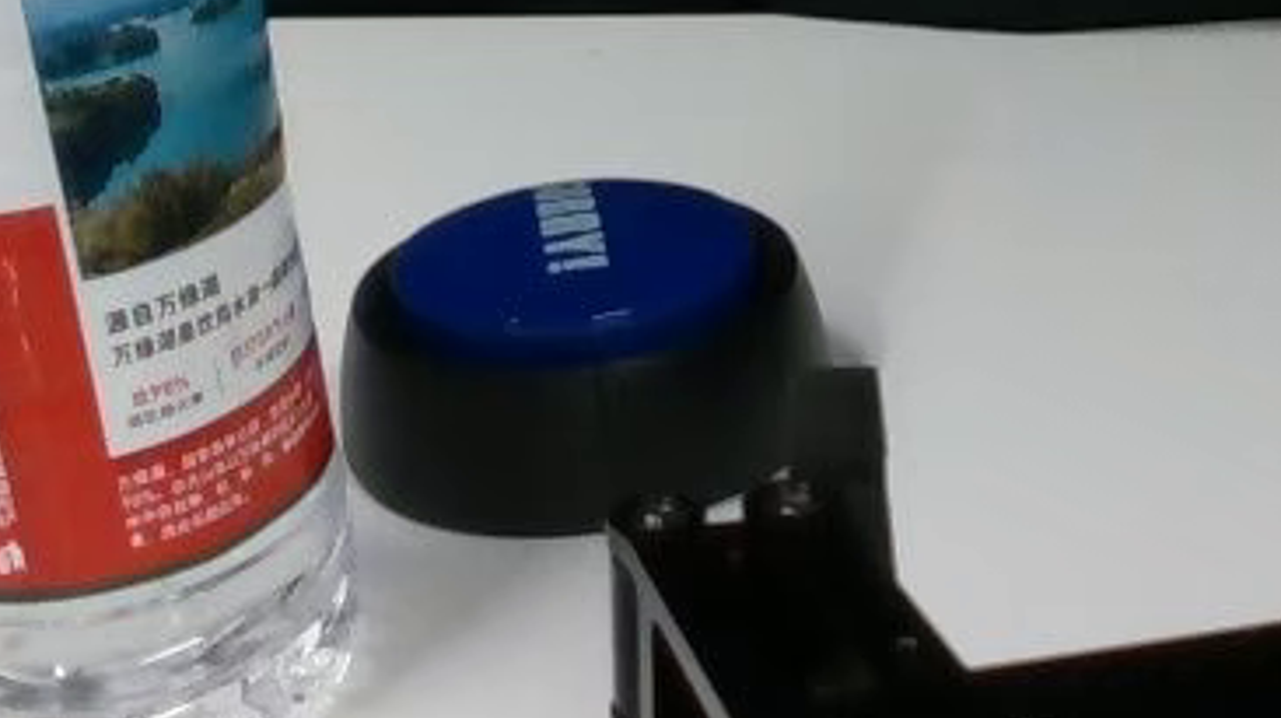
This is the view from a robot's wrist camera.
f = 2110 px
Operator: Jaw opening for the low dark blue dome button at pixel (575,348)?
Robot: 3.1 inches, roughly.
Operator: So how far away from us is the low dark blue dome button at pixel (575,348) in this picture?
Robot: The camera is 13.4 inches from the low dark blue dome button at pixel (575,348).
